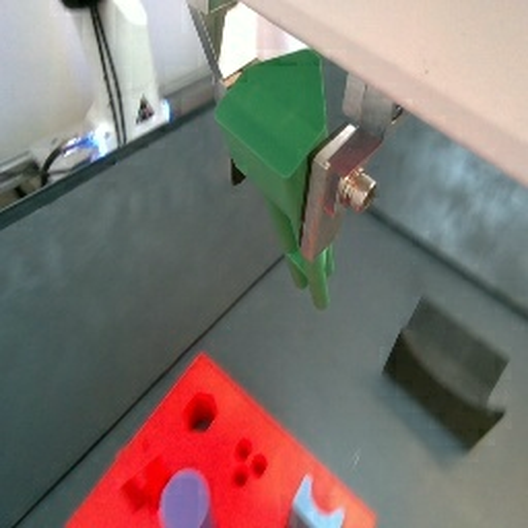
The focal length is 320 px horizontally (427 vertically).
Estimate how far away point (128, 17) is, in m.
0.47
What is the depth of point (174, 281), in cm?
44.3
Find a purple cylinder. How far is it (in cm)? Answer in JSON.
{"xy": [186, 502], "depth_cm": 21.9}
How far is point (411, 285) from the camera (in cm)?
53.2
